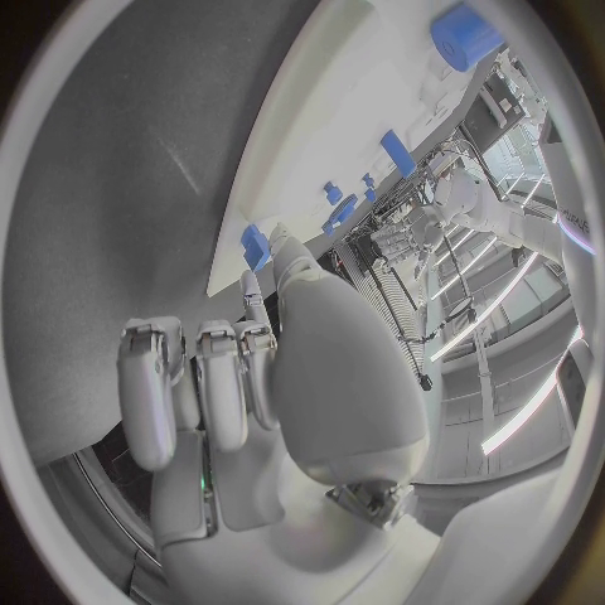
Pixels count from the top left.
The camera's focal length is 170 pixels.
[INFO] farther item, point (212, 209) vs point (187, 165): point (212, 209)
[INFO] lens-to-point (212, 284) distance (centimeters): 16.9
[INFO] point (382, 240) z-depth (centimeters): 43.3
[INFO] depth to point (324, 218) (centimeters): 28.1
[INFO] point (195, 284) camera distance (centimeters): 15.0
[INFO] point (286, 195) depth (from camera) (centimeters): 10.8
